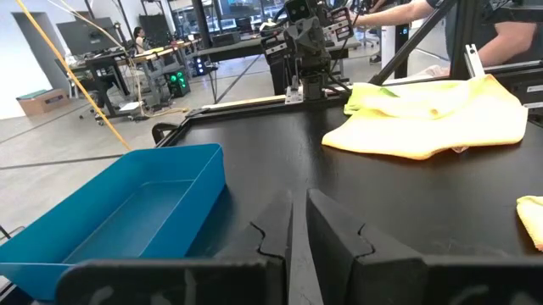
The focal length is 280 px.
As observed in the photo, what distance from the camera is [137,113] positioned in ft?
13.697

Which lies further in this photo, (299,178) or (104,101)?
(104,101)

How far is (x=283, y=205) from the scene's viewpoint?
8.8 centimetres

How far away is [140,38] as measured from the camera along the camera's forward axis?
424.7 cm

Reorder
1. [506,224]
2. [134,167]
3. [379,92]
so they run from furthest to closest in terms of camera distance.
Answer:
[379,92] > [134,167] > [506,224]

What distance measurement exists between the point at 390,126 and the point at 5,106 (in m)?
6.653

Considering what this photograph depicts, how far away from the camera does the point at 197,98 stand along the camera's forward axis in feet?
14.846

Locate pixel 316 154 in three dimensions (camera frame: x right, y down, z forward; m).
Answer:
(0.079, -0.001, 0.504)

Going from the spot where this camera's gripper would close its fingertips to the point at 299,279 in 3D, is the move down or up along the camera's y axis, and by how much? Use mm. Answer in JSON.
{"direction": "down", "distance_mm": 108}

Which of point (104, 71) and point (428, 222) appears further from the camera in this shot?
point (104, 71)

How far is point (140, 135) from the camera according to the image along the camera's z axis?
132.85 inches

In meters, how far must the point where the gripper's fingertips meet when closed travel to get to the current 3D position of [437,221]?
0.277

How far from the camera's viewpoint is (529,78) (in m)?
0.664

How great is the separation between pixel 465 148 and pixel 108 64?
4520mm

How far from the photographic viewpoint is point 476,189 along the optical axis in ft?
1.143

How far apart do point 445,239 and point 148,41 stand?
16.425 feet

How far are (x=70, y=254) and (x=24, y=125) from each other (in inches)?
237.65

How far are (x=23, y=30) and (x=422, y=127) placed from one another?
6.926m

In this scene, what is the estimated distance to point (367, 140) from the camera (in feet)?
1.660

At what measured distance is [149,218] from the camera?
0.415 meters

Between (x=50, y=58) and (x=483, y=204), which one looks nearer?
(x=483, y=204)

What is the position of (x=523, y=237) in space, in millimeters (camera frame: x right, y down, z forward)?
(254, 84, 276)

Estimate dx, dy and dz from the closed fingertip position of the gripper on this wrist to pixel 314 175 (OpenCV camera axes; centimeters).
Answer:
(5.6, 1.4, 33.5)

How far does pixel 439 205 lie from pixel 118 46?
181.71 inches

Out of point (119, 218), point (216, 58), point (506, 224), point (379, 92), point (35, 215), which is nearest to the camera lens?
point (506, 224)

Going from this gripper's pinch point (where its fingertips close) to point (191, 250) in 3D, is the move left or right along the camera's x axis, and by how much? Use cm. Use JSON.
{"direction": "left", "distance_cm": 11.3}

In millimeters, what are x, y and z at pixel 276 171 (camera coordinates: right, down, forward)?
(4, 28, 477)
